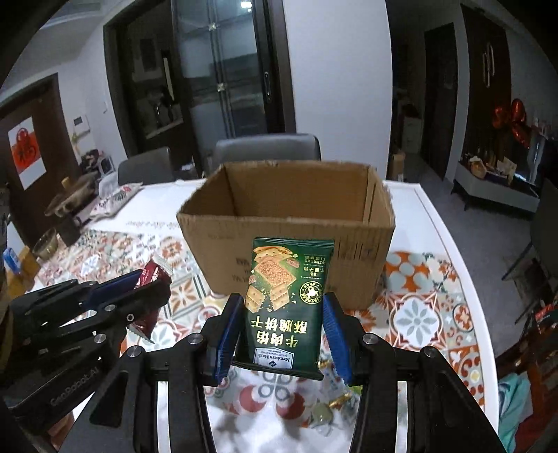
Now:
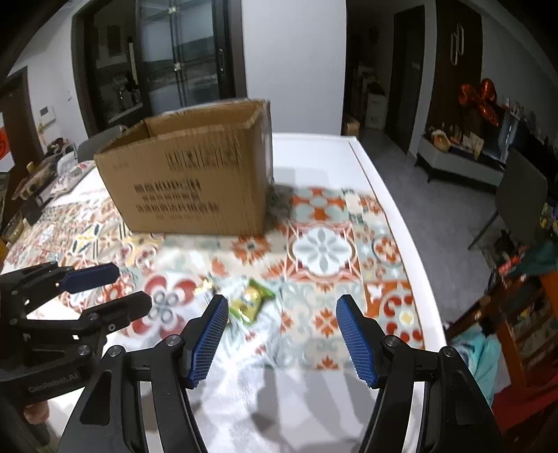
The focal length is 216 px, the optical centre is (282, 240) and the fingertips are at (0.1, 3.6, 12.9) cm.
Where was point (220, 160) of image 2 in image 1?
[358, 255]
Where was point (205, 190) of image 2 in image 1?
[331, 276]
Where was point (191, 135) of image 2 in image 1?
[334, 226]
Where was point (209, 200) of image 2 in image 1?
[329, 284]
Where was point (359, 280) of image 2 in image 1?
[444, 348]
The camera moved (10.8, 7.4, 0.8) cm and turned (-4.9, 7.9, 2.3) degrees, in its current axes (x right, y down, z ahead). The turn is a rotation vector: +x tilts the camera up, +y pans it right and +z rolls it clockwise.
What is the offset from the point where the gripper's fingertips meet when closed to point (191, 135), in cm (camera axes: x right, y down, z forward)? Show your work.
Match in image 1: (334, 226)
Lens distortion: too large to triangulate
Estimated depth ≈ 17.8 cm
Right of the camera ≈ -8.8 cm
Down from the camera ≈ -10.2 cm
From the fingertips = (right, down, depth) - fingertips = (-8.8, -10.2, 17.8) - (0.1, 3.6, 12.9) = (-8.9, -13.8, 4.9) cm
Between the fingers? no
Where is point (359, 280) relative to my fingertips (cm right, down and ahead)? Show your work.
Match in image 1: (444, 348)
Lens distortion: too large to triangulate
Estimated depth ≈ 23.6 cm
Right of the camera ≈ 8.9 cm
Down from the camera ≈ 4.7 cm
From the fingertips = (right, down, depth) - fingertips = (8.9, 4.7, 23.6) - (0.1, 3.6, 12.9) = (8.8, 1.1, 10.7) cm
Between the fingers? no
